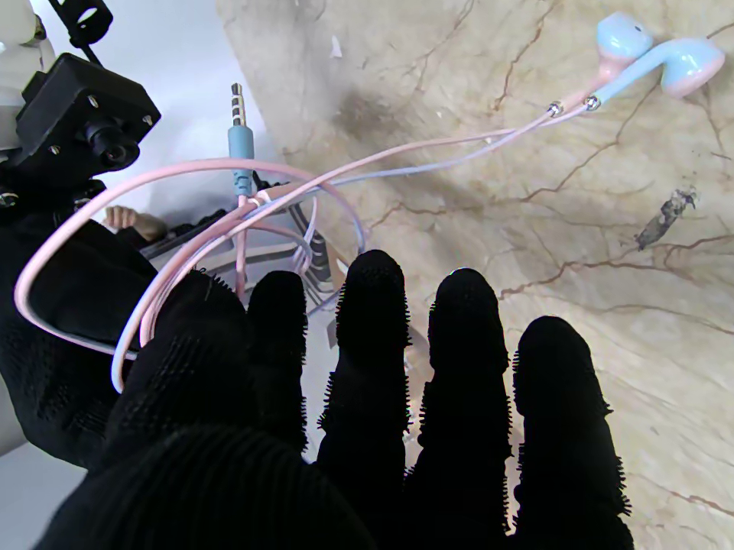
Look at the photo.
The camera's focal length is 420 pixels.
Give the depth of point <665, 467> relative to the camera. I need it in cm. Tell me briefly.
It's about 28.2 centimetres away.
How far does the camera sit from point <307, 347>, in cm? Tell me briefly.
Approximately 72.6 centimetres.
So how far away from us is point <7, 318> in this picture, in cm? Tell me briefly.
The camera is 13.5 centimetres from point <7, 318>.
how far between point <727, 289> and point <64, 404>
I need it in cm. Tell me briefly.
My estimate is 26.9 centimetres.
